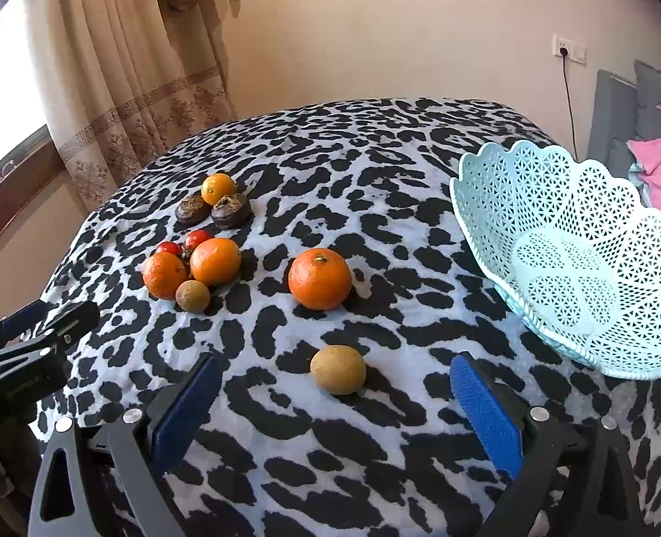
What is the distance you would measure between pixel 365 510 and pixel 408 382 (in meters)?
0.072

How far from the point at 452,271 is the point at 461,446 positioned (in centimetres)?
11.5

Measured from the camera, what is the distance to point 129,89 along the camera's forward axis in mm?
560

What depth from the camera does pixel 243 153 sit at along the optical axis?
1.245ft

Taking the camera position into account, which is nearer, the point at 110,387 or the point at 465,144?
the point at 110,387

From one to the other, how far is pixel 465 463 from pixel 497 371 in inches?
2.13

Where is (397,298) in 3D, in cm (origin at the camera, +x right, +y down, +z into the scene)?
(4.3, 1.9, 17.8)

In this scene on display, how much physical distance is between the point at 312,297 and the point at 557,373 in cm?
15.8

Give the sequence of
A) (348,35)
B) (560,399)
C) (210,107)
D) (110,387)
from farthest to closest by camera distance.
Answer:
(210,107) > (348,35) > (110,387) > (560,399)

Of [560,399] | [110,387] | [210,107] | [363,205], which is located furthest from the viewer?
[210,107]

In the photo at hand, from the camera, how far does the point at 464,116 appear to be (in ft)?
1.232

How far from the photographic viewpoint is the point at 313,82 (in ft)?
3.385

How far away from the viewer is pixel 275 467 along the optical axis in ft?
0.374

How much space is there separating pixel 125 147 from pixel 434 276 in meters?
0.827

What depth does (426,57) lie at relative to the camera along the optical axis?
845 mm

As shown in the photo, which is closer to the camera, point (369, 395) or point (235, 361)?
point (369, 395)

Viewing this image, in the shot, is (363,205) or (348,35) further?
(348,35)

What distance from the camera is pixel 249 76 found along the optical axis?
1043mm

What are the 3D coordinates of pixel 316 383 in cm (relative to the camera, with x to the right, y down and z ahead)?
(-0.8, 6.4, 15.0)

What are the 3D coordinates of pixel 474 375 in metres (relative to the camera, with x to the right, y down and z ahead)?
(0.051, 0.038, 0.087)

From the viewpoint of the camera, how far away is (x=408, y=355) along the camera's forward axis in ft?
0.495

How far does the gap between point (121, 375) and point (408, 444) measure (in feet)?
0.679

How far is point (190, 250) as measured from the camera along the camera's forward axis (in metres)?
0.231
